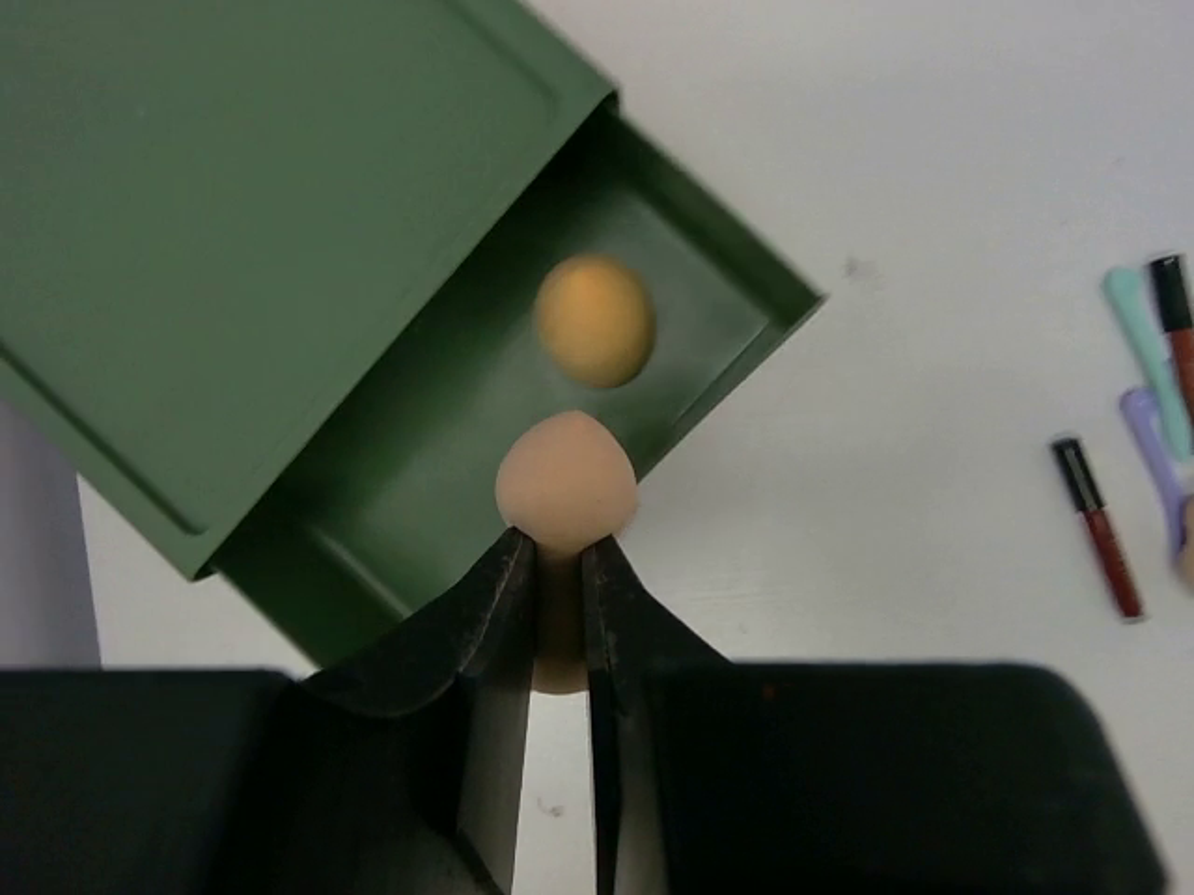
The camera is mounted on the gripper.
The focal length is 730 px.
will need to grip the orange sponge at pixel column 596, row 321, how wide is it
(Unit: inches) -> 1.5 inches
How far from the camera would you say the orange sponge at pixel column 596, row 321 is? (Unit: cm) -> 22.1 centimeters
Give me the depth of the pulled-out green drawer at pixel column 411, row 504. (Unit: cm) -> 27.4 centimeters
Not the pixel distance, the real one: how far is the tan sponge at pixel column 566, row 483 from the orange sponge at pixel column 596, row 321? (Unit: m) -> 0.096 meters
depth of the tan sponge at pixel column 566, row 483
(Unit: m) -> 0.138 meters
